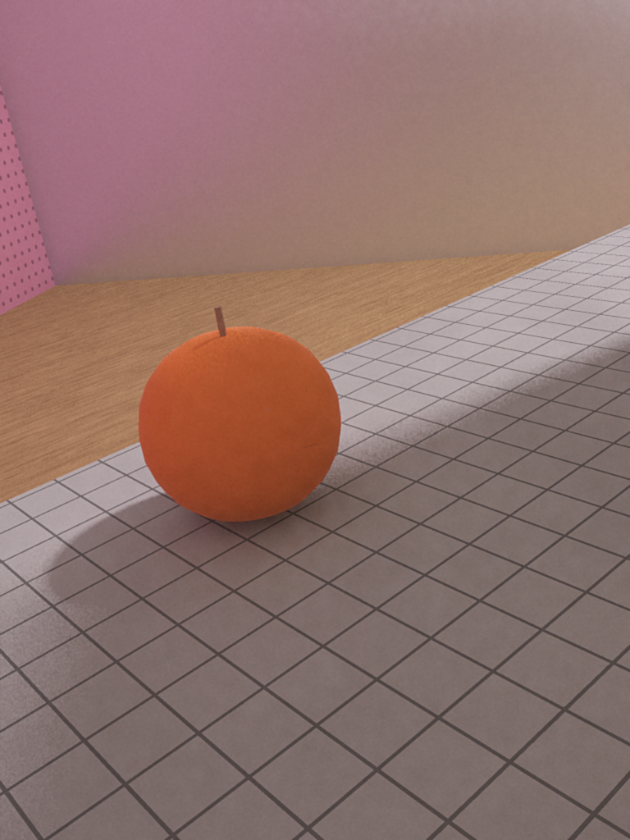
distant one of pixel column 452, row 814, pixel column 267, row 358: pixel column 267, row 358
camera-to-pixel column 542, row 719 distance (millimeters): 198
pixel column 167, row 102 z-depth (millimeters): 3323
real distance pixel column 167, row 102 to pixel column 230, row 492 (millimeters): 3345
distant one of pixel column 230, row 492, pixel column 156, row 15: pixel column 156, row 15
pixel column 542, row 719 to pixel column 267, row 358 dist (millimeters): 136
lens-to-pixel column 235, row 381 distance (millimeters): 268
